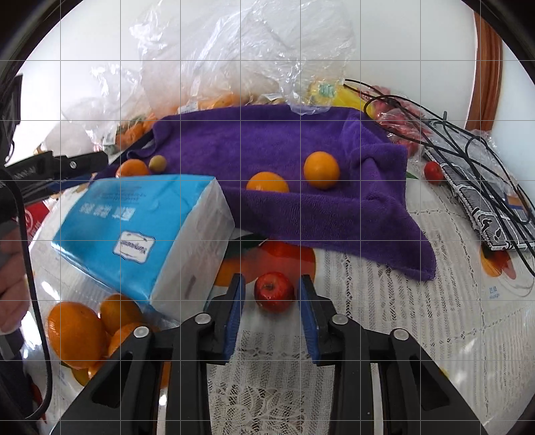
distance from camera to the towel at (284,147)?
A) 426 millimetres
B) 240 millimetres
B
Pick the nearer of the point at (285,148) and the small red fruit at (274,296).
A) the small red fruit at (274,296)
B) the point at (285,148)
A
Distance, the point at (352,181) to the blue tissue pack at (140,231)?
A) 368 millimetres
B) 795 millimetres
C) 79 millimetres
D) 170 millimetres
D
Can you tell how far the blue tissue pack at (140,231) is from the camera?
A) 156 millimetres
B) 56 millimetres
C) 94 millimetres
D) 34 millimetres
C
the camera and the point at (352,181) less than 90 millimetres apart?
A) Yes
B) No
B
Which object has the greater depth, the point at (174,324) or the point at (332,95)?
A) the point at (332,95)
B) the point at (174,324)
A
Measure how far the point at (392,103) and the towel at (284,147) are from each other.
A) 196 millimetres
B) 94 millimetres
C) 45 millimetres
A
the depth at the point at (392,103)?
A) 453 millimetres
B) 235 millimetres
B
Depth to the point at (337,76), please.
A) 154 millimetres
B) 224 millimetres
B
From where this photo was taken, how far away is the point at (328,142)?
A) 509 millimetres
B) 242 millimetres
B
